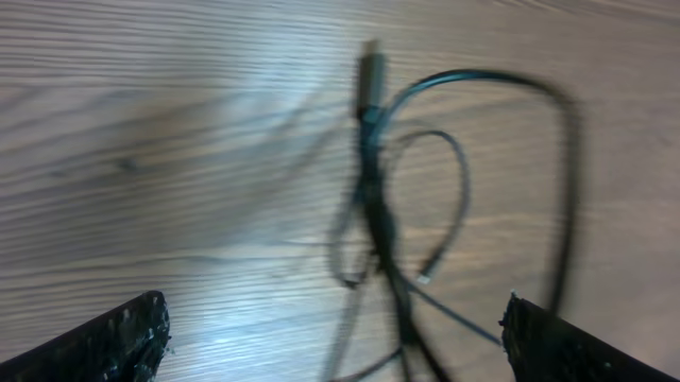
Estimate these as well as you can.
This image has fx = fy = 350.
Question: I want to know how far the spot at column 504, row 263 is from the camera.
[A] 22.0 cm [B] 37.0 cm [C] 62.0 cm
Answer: B

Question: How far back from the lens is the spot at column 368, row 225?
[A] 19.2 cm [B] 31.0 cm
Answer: B

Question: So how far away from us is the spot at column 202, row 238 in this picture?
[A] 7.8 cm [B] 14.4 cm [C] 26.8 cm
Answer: C

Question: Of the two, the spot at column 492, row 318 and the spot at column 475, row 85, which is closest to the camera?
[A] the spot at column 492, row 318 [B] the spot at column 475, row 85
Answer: B

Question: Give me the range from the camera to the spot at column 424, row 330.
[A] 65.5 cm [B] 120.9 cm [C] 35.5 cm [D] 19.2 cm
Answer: C

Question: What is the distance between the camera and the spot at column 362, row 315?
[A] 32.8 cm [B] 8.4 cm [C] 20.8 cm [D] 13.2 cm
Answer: A

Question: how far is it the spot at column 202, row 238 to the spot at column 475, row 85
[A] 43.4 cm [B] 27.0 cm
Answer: B

